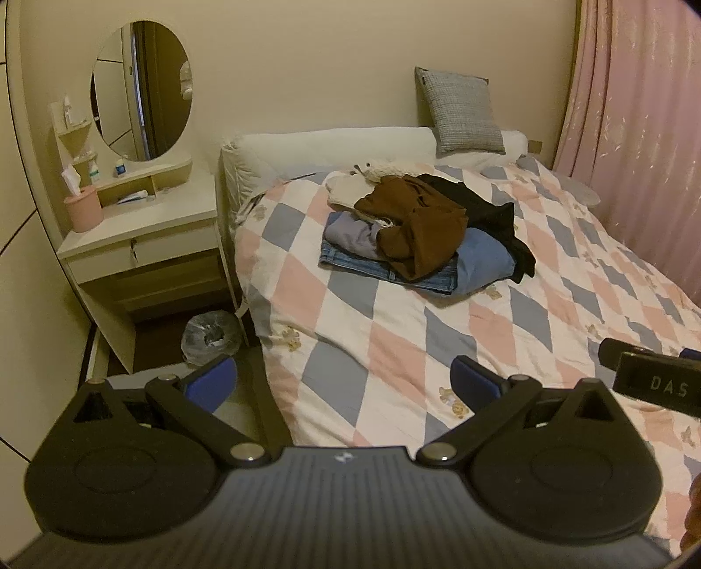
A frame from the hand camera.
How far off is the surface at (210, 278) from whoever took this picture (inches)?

I'd estimate 52.1 inches.

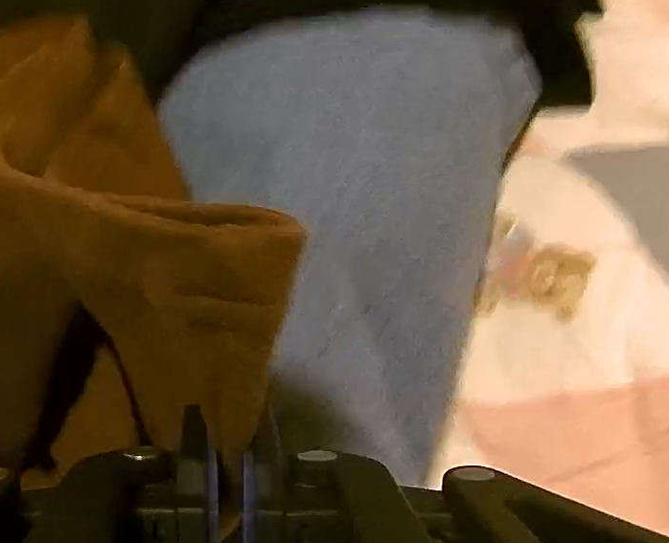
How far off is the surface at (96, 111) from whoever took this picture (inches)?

I'd estimate 9.9 inches.

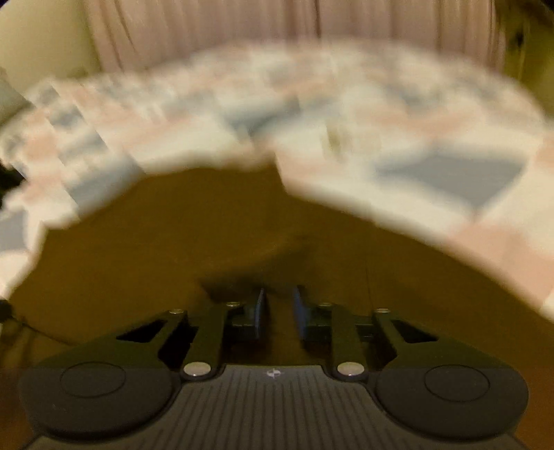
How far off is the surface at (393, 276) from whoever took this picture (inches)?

I'd estimate 6.0 inches.

